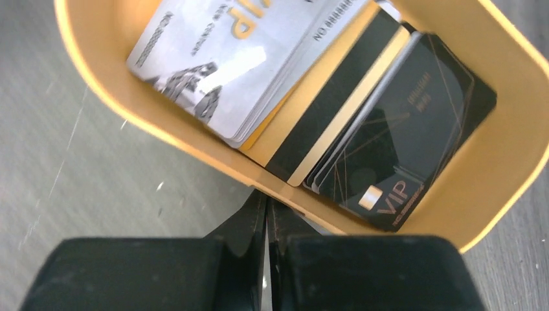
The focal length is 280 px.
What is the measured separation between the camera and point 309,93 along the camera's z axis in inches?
4.86

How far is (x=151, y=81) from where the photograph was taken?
114 millimetres

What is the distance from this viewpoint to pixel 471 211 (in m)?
0.124

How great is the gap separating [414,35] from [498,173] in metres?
0.072

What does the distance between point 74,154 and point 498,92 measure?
0.202 metres

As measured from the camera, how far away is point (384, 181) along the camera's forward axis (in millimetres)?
138

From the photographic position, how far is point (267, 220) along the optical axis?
10.3 cm

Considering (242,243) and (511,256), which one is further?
(511,256)

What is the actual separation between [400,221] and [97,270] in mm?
143

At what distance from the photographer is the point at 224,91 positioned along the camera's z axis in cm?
11.6

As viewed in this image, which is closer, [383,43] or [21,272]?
[383,43]

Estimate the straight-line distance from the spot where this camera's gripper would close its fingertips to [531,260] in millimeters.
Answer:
204

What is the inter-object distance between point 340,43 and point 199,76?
0.061 meters

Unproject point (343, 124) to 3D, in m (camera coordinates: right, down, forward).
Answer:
(0.033, -0.016, 0.129)

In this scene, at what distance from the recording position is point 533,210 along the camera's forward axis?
18.6 cm

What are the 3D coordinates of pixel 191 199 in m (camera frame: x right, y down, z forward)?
(-0.042, 0.021, 0.147)

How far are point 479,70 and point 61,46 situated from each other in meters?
0.185

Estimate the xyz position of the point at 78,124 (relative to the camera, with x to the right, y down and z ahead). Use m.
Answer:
(-0.089, -0.016, 0.128)

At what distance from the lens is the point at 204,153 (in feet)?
0.310

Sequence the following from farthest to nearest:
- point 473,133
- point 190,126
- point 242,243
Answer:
point 473,133
point 190,126
point 242,243

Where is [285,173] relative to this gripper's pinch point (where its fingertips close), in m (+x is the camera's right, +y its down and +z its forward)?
(0.010, -0.011, -0.018)

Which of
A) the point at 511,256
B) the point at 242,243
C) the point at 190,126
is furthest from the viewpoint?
the point at 511,256

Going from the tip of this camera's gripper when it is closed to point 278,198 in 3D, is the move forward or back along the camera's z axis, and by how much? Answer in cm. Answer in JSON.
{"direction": "back", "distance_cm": 3.8}

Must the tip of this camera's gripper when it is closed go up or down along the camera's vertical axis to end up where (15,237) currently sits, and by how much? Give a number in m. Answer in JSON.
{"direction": "down", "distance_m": 0.021}

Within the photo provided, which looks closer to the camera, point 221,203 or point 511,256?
point 221,203

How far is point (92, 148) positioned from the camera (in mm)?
132

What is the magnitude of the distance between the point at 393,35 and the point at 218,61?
76 mm
